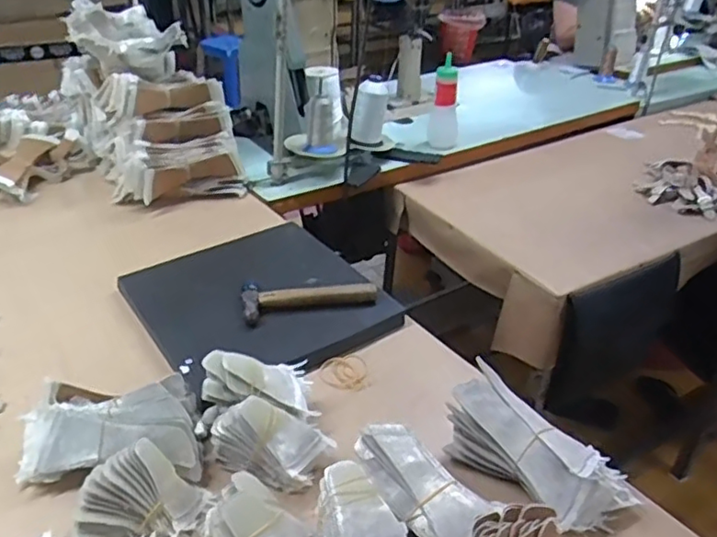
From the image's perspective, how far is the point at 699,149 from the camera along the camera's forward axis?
1.424 metres

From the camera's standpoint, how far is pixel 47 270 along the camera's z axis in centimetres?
99.8

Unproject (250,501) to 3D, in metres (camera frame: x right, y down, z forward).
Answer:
(-0.096, 0.207, 0.554)

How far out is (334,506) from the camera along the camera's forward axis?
0.541 meters

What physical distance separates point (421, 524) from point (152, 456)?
258mm

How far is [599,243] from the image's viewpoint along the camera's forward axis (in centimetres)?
130.7

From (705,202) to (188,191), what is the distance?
40.12 inches

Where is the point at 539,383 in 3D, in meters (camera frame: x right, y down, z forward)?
(0.323, 0.206, 1.117)

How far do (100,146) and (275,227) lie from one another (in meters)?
0.406

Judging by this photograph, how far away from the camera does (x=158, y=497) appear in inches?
22.48

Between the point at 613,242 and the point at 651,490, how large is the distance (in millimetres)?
703

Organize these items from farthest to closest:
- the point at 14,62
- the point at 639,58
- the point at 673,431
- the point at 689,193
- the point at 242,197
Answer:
the point at 14,62 → the point at 639,58 → the point at 673,431 → the point at 689,193 → the point at 242,197

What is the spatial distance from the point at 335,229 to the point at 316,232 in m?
0.044

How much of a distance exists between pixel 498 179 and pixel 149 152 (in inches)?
28.05

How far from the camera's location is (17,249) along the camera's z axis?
40.45 inches

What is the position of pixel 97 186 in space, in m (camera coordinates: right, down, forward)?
(-0.494, -0.156, 1.184)

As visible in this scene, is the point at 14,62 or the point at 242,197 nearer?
the point at 242,197

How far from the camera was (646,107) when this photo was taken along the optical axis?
1.806 meters

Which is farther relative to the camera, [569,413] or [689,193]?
[569,413]

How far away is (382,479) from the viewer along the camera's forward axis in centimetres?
60.5

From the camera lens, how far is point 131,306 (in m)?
0.869

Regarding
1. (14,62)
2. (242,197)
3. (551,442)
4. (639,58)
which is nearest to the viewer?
(551,442)

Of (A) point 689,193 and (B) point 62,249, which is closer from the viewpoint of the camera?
(B) point 62,249
